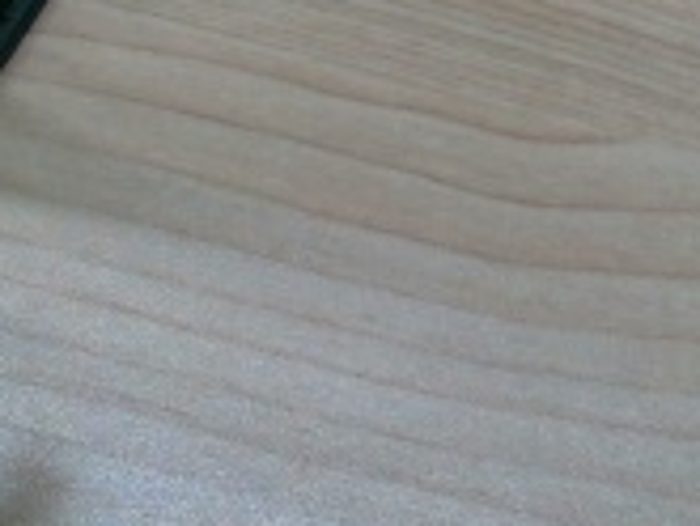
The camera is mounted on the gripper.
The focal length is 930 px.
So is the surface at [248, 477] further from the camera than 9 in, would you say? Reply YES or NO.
NO
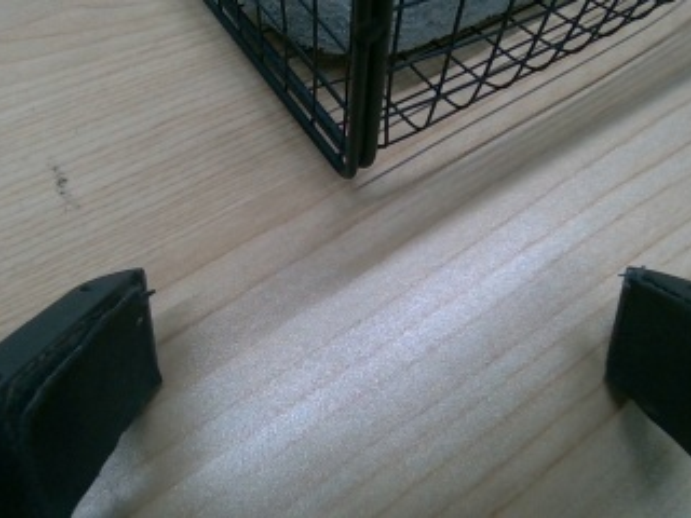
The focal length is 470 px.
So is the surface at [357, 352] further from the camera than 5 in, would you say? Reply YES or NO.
NO
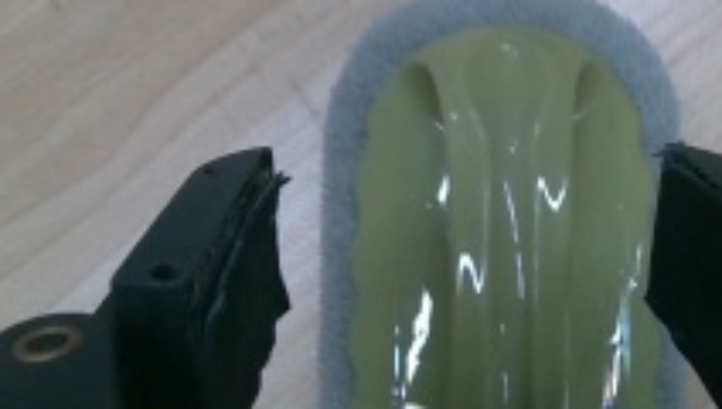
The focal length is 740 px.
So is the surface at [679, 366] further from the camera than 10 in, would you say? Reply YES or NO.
NO
